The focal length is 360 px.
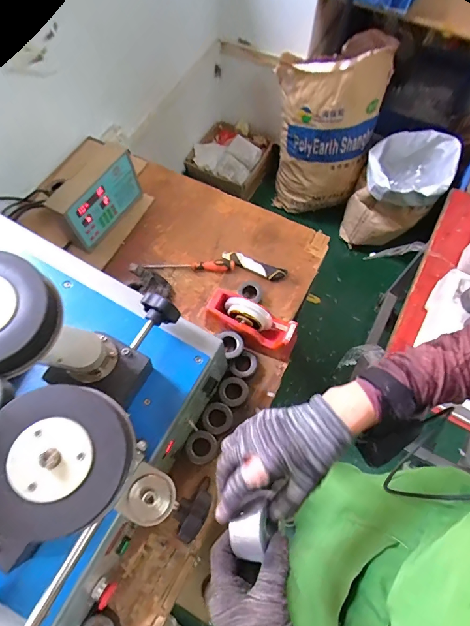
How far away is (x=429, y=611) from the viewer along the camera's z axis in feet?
0.845

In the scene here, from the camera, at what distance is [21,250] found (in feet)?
2.102

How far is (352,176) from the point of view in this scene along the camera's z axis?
1.574 metres

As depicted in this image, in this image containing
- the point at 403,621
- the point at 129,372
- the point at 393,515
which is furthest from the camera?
the point at 129,372

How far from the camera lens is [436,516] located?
39.6cm

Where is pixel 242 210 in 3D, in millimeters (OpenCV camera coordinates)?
(20, -268, 959)

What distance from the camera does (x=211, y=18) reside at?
56.48 inches

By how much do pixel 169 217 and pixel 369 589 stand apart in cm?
85.8

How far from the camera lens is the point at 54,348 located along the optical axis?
465 mm

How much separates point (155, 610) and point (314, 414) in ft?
1.728

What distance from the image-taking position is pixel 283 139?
4.921ft

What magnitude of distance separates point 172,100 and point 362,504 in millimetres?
1872

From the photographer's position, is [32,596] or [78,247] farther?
[78,247]

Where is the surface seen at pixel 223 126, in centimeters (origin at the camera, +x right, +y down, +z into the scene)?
(-5.6, -90.2, 178.4)

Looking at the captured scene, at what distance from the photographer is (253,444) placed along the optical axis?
0.353 metres

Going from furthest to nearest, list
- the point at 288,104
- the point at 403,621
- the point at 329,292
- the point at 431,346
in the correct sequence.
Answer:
the point at 329,292
the point at 288,104
the point at 431,346
the point at 403,621

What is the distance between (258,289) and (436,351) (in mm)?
508

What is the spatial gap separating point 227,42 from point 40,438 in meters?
1.646

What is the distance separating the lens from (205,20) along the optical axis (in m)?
1.454

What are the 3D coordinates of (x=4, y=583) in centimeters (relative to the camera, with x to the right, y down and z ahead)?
(-30.1, 35.5, 47.2)

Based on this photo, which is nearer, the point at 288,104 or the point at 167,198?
the point at 167,198

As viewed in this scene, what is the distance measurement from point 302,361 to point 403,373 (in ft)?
3.709
